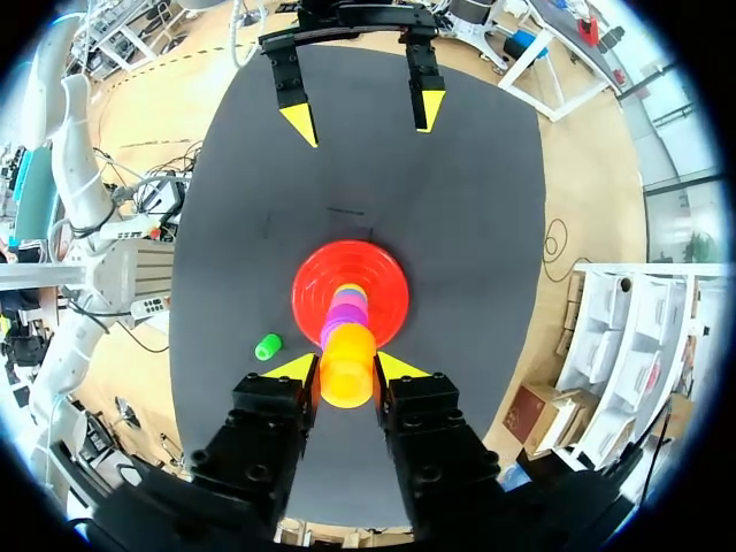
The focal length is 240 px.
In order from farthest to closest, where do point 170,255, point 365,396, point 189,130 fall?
point 189,130 → point 170,255 → point 365,396

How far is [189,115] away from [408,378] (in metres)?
1.763

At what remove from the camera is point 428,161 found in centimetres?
35.7

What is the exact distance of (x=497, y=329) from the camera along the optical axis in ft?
1.195

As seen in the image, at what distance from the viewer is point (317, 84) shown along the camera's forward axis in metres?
0.352

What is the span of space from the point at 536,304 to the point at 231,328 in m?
1.484

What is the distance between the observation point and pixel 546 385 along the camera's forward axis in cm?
110.4

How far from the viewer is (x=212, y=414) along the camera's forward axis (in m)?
0.378

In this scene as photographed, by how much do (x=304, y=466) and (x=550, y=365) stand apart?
1618mm

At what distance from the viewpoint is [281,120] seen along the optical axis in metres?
0.356

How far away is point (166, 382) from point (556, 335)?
265.2cm

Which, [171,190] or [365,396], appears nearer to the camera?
[365,396]

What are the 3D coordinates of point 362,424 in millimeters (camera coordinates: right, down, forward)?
(14, 281, 373)

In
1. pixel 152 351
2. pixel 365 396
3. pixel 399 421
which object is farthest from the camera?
pixel 152 351

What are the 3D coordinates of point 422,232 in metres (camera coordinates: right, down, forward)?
(0.104, -0.055, 0.362)

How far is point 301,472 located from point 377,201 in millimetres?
563

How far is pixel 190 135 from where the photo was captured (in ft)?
3.442

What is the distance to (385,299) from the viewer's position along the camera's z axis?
0.342 metres

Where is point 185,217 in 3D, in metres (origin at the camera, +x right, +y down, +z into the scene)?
(-0.311, -0.094, 0.363)

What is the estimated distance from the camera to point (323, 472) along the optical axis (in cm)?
37.9

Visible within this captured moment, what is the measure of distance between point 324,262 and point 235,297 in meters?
0.167

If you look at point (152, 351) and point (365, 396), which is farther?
point (152, 351)

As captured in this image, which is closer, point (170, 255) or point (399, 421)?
point (399, 421)
